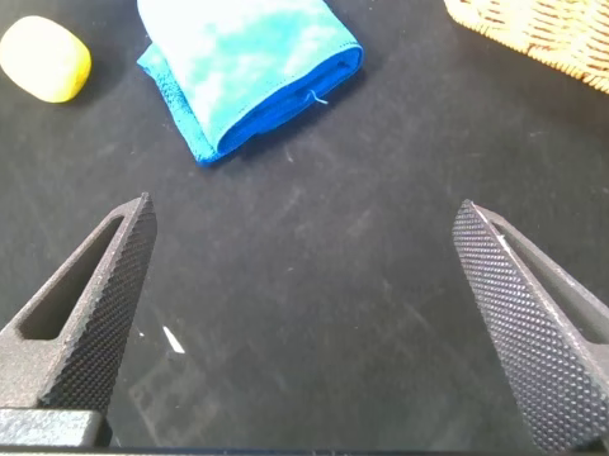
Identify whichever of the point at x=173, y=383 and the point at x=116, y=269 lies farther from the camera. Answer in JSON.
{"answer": "point at x=173, y=383"}
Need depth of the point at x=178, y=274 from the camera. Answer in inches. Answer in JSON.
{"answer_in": 10.4}
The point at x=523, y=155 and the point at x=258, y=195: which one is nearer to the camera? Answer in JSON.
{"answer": "point at x=523, y=155"}
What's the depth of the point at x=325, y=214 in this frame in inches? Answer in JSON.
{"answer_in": 9.8}
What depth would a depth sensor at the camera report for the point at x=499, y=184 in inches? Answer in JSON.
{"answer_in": 8.9}
